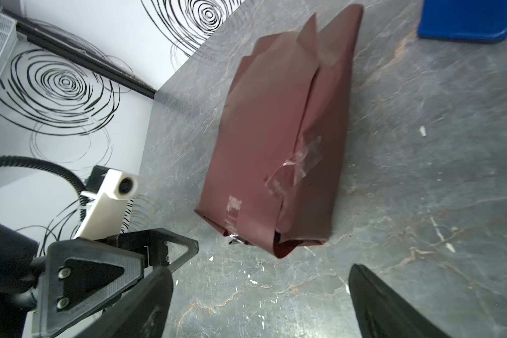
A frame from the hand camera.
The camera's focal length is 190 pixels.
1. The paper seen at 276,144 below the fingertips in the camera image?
No.
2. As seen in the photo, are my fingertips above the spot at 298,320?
Yes.
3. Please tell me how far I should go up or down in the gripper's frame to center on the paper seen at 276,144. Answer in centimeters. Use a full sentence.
The gripper's vertical error to the paper seen at 276,144, expressed in its own frame, is 3.0 centimeters up.
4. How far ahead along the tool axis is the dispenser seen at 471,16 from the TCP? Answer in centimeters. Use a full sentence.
The approach-axis offset between the TCP and the dispenser seen at 471,16 is 11.4 centimeters.
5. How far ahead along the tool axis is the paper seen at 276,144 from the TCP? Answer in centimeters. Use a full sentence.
The approach-axis offset between the TCP and the paper seen at 276,144 is 9.4 centimeters.
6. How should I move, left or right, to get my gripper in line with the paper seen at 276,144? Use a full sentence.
Horizontally, the paper seen at 276,144 is offset from the gripper to the right.
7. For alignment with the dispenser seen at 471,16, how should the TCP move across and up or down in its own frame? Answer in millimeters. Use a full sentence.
The alignment correction needed for the dispenser seen at 471,16 in the end effector's frame is 158 millimeters to the right and 117 millimeters up.
